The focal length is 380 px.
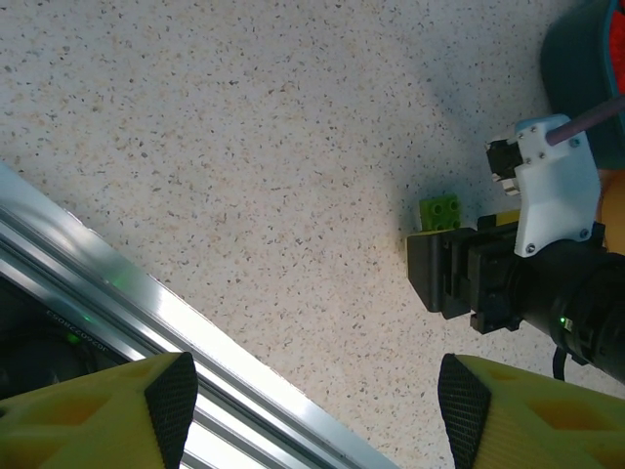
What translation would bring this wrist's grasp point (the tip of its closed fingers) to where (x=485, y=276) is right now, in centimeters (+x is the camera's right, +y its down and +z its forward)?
(10.0, -1.0, 12.9)

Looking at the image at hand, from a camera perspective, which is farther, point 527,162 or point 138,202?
point 138,202

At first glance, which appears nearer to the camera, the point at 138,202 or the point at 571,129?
the point at 571,129

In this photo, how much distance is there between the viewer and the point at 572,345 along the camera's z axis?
193mm

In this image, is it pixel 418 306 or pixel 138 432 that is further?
pixel 418 306

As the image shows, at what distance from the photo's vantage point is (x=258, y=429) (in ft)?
0.971

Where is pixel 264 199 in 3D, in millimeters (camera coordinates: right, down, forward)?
(-35, -25, 275)

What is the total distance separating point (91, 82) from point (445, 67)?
261mm

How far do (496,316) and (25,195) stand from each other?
0.977 ft

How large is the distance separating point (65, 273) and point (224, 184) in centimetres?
11.7

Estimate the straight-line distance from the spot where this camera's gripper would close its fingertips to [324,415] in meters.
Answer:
0.249

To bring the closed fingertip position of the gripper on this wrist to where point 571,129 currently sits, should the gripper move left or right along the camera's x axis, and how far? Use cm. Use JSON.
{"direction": "right", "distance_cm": 12.7}

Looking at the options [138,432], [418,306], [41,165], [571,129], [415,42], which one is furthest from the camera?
[418,306]

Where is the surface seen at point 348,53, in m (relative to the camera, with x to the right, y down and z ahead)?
(0.027, -0.134, 0.282)

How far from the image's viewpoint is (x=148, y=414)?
6.9cm

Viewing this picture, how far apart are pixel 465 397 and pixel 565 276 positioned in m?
0.157

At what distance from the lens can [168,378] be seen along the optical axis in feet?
0.254

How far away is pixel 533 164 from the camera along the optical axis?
0.659 feet

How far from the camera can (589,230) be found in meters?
0.225

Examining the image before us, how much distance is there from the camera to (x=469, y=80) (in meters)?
0.318

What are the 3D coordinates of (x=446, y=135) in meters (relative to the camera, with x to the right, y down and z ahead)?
(0.113, -0.083, 0.317)

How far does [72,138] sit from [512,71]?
34.9 centimetres

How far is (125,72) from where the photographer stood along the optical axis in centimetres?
23.7

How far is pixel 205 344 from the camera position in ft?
0.903

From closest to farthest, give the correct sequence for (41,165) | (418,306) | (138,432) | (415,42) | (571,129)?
(138,432) < (571,129) < (41,165) < (415,42) < (418,306)

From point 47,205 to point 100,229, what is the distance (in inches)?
1.29

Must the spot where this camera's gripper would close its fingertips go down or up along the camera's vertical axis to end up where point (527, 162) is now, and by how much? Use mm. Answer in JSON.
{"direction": "up", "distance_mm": 73}
